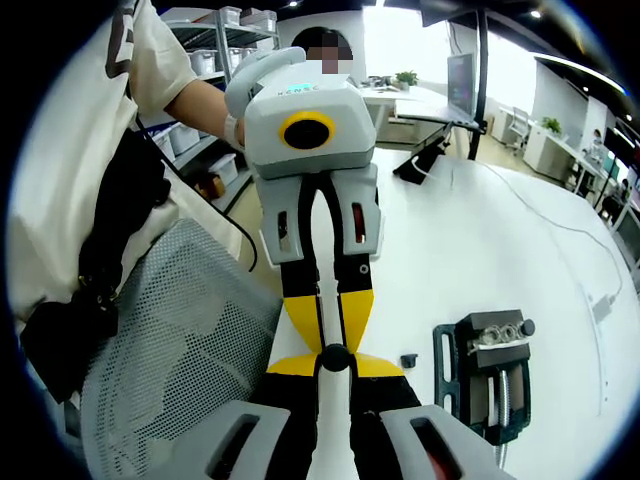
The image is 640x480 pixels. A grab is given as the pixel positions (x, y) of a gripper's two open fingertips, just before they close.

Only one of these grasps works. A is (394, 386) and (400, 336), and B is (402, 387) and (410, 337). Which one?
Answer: B

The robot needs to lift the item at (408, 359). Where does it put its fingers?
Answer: [[395, 349], [418, 374]]

